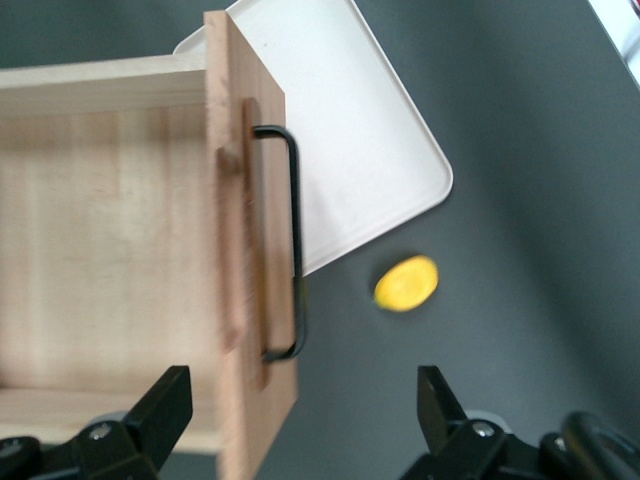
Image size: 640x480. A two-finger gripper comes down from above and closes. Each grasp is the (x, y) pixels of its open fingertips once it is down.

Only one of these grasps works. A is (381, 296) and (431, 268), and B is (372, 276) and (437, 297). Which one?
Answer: B

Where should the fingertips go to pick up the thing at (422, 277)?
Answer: [[393, 257], [418, 308]]

